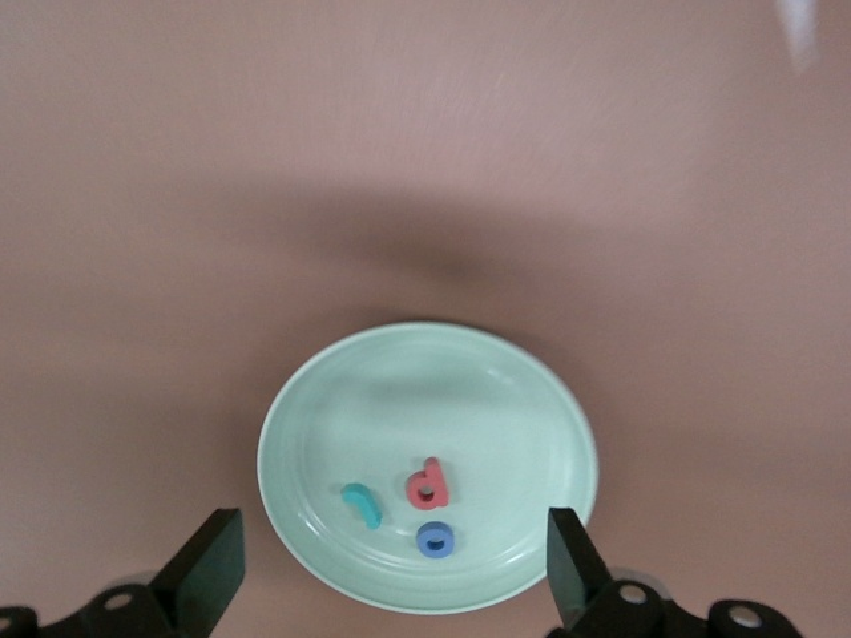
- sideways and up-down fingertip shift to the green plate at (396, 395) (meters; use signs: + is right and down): [-0.009, -0.007]
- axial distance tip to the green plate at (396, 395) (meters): 0.145
